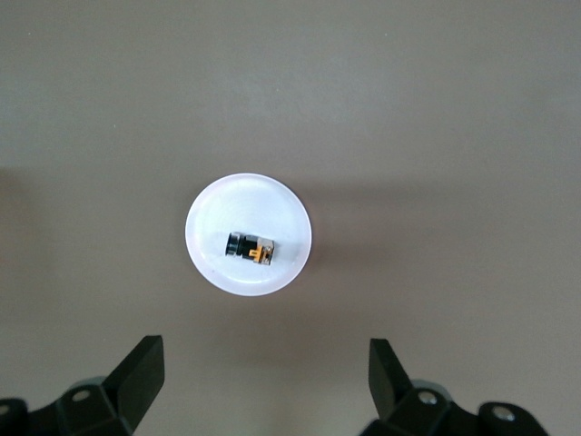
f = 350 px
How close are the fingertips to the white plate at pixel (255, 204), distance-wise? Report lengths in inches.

14.0 inches

